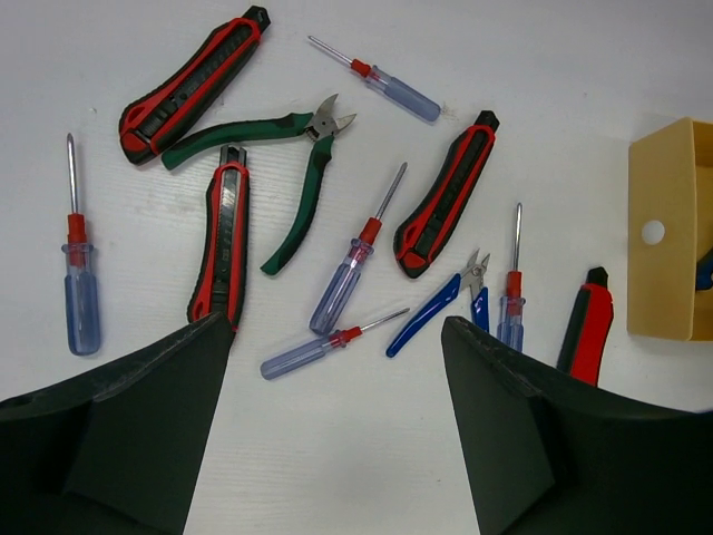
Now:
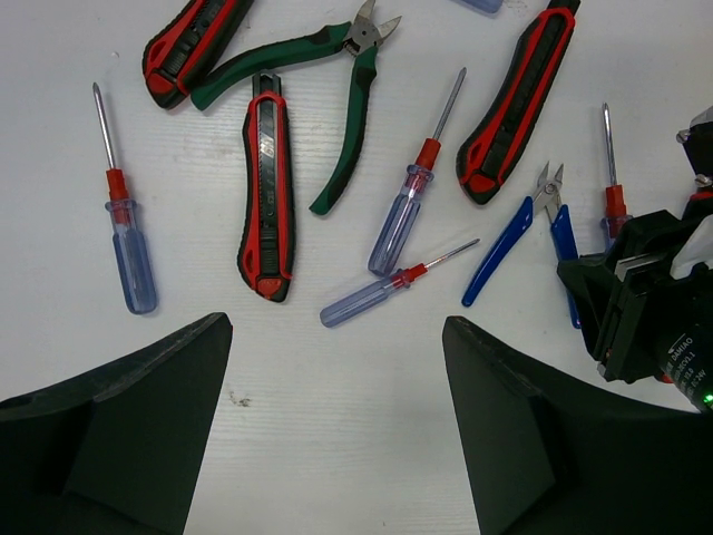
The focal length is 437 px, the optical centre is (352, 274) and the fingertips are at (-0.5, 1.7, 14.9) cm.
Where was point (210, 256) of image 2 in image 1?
[159, 304]
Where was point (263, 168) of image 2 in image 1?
[221, 228]
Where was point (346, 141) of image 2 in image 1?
[299, 211]
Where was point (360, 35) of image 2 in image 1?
[320, 124]
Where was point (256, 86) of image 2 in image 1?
[224, 155]
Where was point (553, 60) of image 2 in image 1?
[477, 166]
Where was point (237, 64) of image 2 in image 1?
[209, 134]
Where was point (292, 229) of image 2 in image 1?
[243, 285]
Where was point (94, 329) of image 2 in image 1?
[29, 368]
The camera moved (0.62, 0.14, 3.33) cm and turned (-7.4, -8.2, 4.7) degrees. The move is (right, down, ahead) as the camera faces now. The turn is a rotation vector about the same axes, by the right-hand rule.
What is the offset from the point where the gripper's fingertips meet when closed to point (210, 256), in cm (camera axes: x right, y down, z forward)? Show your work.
Same point in image 1: (159, 304)
Lens distortion: small
Corrected for the turn = (159, 304) rotated by (7.4, 8.2, -4.7) degrees = (231, 260)
Shift in x = 231 - 210 = 21 px
Pixels from centre = 231 - 352 = -121 px
Depth = (focal length · move right - pixels from centre · move ahead) / shift = (437 · 0.62 - (-121) · 3.33) / 21 = (270.94 - (-402.93)) / 21 = 673.87 / 21 = 32.1 cm
Right of the camera = (x - centre x) · depth / focal length = (210 - 352) · 32.1 / 437 = -10.4 cm
Down from the camera = (y - centre y) · depth / focal length = (256 - 274) · 32.1 / 437 = -1.3 cm
Offset = (right, down, depth) - fingertips = (-10.4, -1.3, 32.1) - (-0.5, 1.7, 14.9) = (-9.9, -3.0, 17.2) cm
Is that point where the fingertips would close? no
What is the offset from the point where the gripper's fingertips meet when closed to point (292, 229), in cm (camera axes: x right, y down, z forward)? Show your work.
Same point in image 1: (243, 285)
Lens distortion: small
Corrected for the turn = (243, 285) rotated by (7.4, 8.2, -4.7) degrees = (306, 235)
Shift in x = 306 - 292 = 14 px
Pixels from centre = 306 - 352 = -46 px
Depth = (focal length · move right - pixels from centre · move ahead) / shift = (437 · 0.62 - (-46) · 3.33) / 14 = (270.94 - (-153.18)) / 14 = 424.12 / 14 = 30.3 cm
Right of the camera = (x - centre x) · depth / focal length = (292 - 352) · 30.3 / 437 = -4.2 cm
Down from the camera = (y - centre y) · depth / focal length = (229 - 274) · 30.3 / 437 = -3.1 cm
Offset = (right, down, depth) - fingertips = (-4.2, -3.1, 30.3) - (-0.5, 1.7, 14.9) = (-3.7, -4.8, 15.4) cm
Is that point where the fingertips would close? no
